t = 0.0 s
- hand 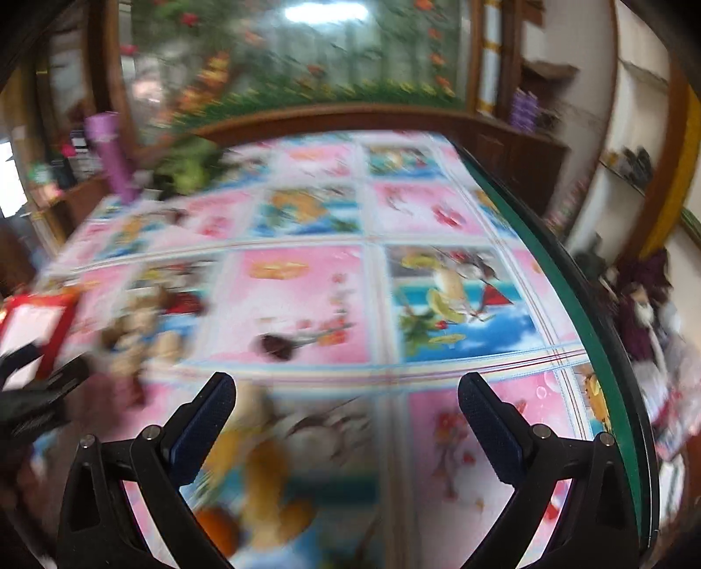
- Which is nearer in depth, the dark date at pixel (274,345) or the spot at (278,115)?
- The dark date at pixel (274,345).
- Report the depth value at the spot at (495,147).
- About 1.038 m.
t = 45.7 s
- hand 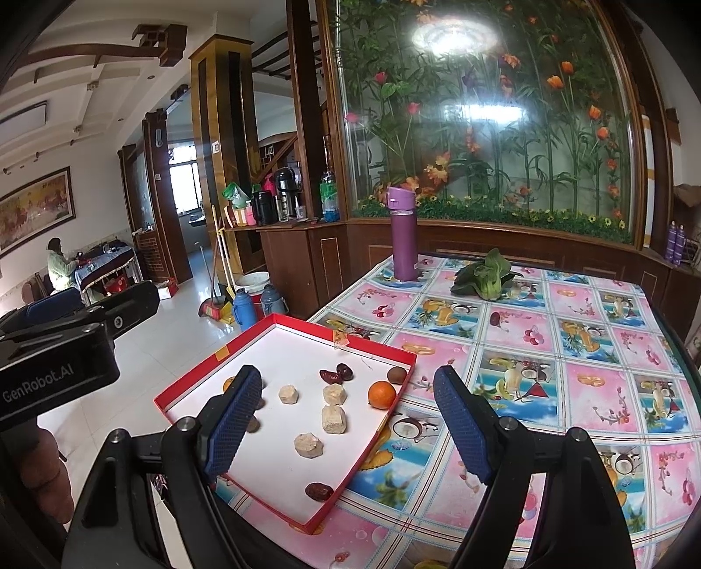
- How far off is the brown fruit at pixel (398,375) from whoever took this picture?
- About 0.333 m.
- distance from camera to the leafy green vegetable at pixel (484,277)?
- About 0.488 m.
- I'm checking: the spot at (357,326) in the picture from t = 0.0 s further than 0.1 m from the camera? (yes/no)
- Yes.
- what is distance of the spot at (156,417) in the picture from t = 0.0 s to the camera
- About 0.145 m.
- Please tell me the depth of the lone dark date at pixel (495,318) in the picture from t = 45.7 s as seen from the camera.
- About 0.428 m.
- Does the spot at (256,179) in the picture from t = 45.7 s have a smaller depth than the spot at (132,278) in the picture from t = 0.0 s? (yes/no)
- No.
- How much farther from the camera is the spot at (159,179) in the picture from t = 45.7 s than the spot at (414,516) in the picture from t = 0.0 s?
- 2.552 m.
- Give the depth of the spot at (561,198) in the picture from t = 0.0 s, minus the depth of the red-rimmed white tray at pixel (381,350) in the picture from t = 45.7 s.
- 0.589 m.
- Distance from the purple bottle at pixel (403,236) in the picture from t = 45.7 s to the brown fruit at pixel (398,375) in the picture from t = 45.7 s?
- About 0.368 m.
